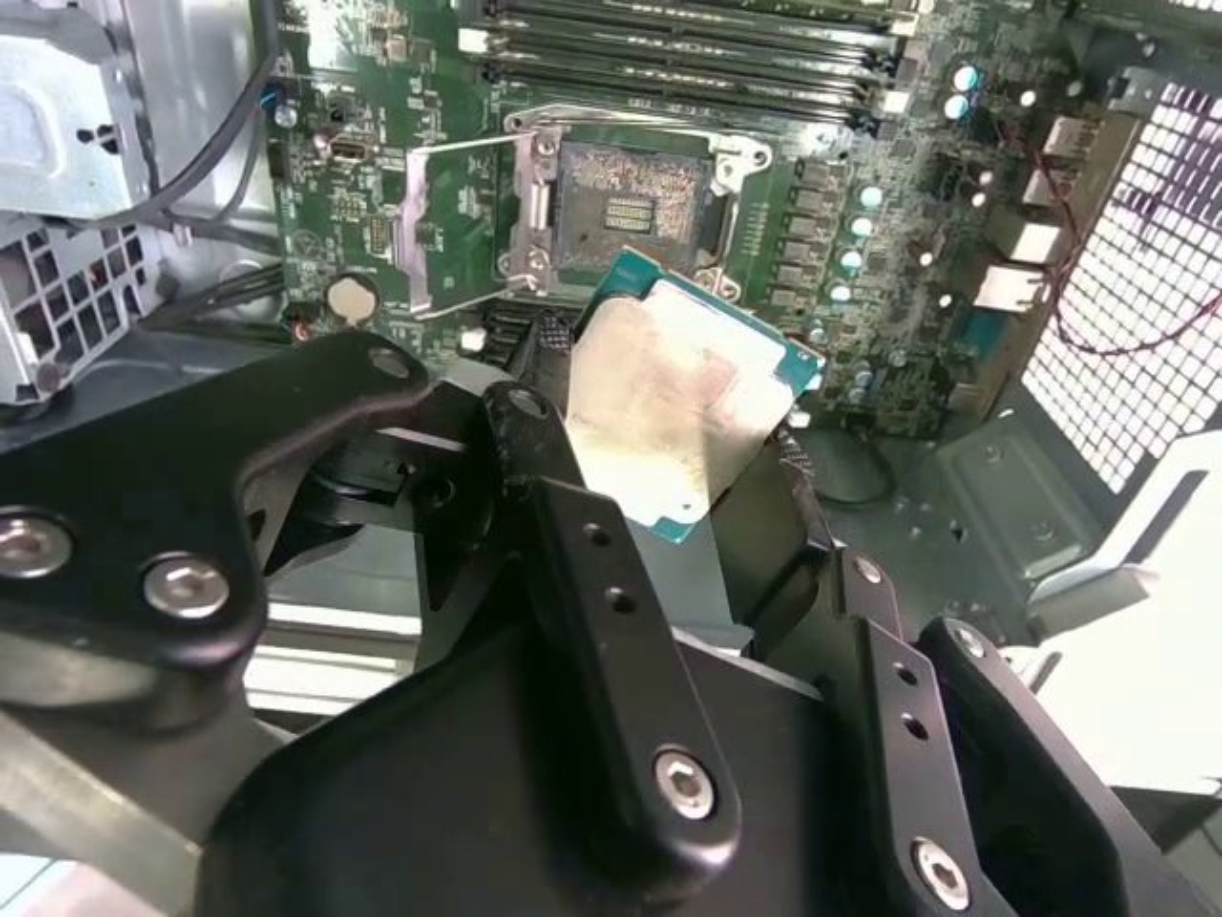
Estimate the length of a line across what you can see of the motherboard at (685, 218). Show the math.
Actual size ≈ 30.2 cm
Opposite edges: (279, 218), (1054, 218)
Size in pixels = 1054 − 279 = 775 px
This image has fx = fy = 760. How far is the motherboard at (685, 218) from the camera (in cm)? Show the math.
Depth = focal length × actual size / size in pixels = 760 × 30.2 / 775 = 29.6 cm
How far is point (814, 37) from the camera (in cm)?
26.5
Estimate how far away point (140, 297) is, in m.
0.326
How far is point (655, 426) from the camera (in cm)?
14.7
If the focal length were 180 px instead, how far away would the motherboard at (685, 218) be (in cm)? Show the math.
Depth = focal length × actual size / size in pixels = 180 × 30.2 / 775 = 7.0 cm
